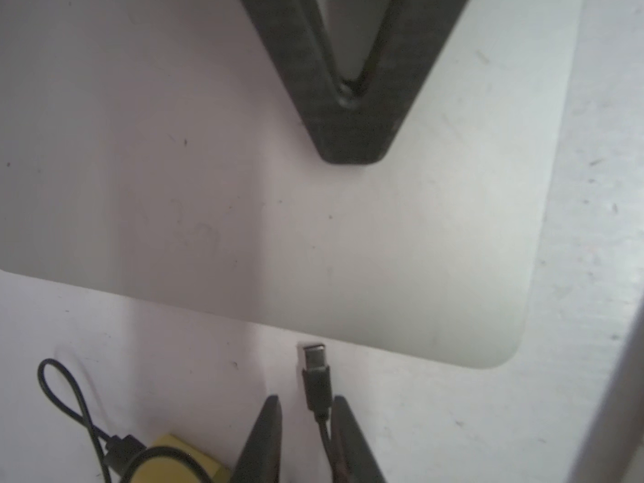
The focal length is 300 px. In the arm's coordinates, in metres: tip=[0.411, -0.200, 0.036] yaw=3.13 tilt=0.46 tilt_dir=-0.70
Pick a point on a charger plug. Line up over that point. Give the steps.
Charger plug: pixel (316, 375)
Where the gripper would land: (299, 365)
Gap right in the picture: about 0.007 m
Gap up in the picture: about 0.000 m
Picture right, in the arm's axes = (cos(yaw), sin(yaw)) = (cos(3.13), sin(3.13)) = (-1.000, 0.012)
Picture up, in the arm's axes = (-sin(yaw), cos(yaw)) = (-0.012, -1.000)
Move = gap right * picture right + gap up * picture up = 0.007 * (-1.000, 0.012) + 0.000 * (-0.012, -1.000) = (-0.007, 0.000) m
Target = tip + move = (0.411, -0.200) + (-0.007, 0.000) = (0.404, -0.200) m
Distance to move = sqrt((-0.007)^2 + 0.000^2) = 0.007 m
Lined up before the move (within 0.02 m)? 0.007 < 0.02, so yes
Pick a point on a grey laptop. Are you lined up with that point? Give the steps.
Grey laptop: pixel (207, 172)
Where the gripper would land: (299, 365)
Gap right in the picture: about -0.029 m
Gap up in the picture: about 0.064 m
Picture right, in the arm's axes = (cos(yaw), sin(yaw)) = (cos(3.13), sin(3.13)) = (-1.000, 0.012)
Picture up, in the arm's axes = (-sin(yaw), cos(yaw)) = (-0.012, -1.000)
Move = gap right * picture right + gap up * picture up = -0.029 * (-1.000, 0.012) + 0.064 * (-0.012, -1.000) = (0.028, -0.064) m
Target = tip + move = (0.411, -0.200) + (0.028, -0.064) = (0.439, -0.264) m
Distance to move = sqrt(0.028^2 + (-0.064)^2) = 0.070 m
Lined up (within 0.02 m)? 0.070 >= 0.02, so no
